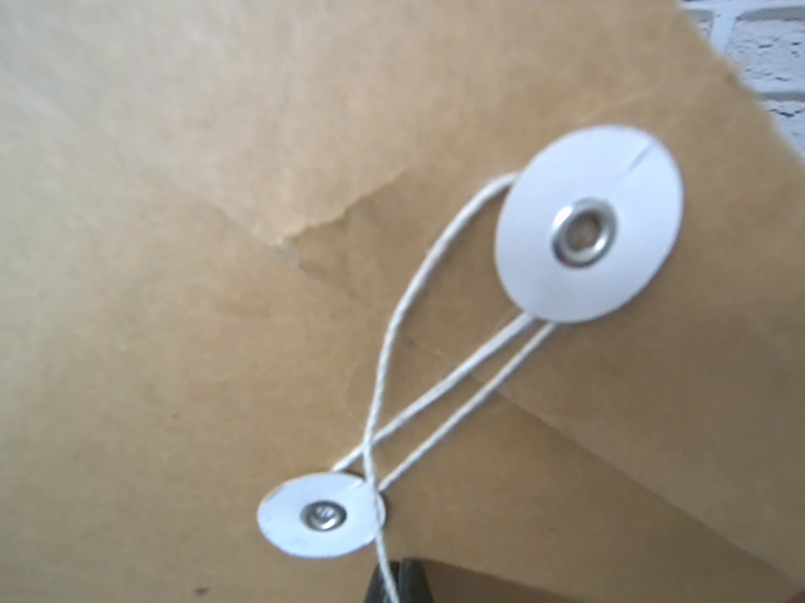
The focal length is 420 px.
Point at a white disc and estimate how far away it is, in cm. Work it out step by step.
Position in the image: (601, 182)
Endpoints: (528, 163), (647, 282)
Size in the image = sqrt((647 - 528)^2 + (282 - 163)^2) = 168 px
True size: about 2.4 cm
Depth = focal length * true size / size in the image = 420 * 2.4 / 168 = 6.0 cm
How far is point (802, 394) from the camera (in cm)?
6.8
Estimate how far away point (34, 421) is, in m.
0.075
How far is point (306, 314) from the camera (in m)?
0.065
